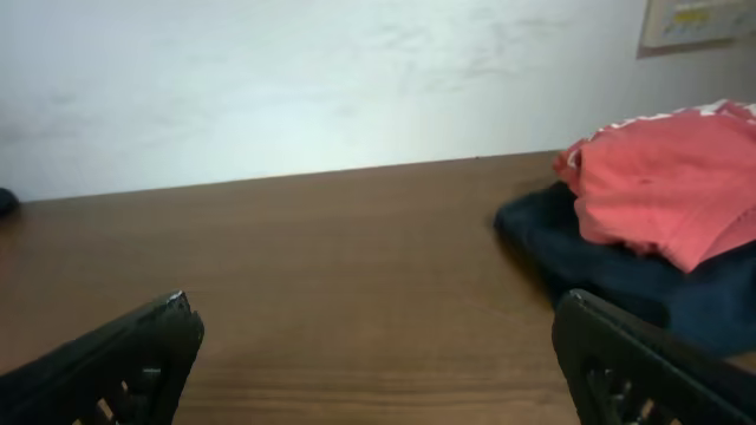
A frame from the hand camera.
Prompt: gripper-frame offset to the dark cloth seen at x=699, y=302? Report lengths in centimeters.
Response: Move the gripper 20.9 centimeters to the right, 8.4 centimeters down and 12.8 centimeters forward.

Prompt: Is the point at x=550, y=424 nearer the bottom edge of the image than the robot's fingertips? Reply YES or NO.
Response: YES.

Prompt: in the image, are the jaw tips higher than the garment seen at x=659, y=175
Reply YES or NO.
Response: NO.

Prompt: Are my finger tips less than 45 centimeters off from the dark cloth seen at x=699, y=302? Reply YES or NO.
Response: YES

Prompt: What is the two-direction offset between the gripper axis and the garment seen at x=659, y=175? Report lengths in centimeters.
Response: In the end effector's frame, pointing the fingers straight at the garment seen at x=659, y=175 calls for a shift of 21.9 centimeters to the right and 2.5 centimeters down.

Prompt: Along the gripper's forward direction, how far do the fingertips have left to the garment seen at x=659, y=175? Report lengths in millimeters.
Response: Looks like 209 millimeters.

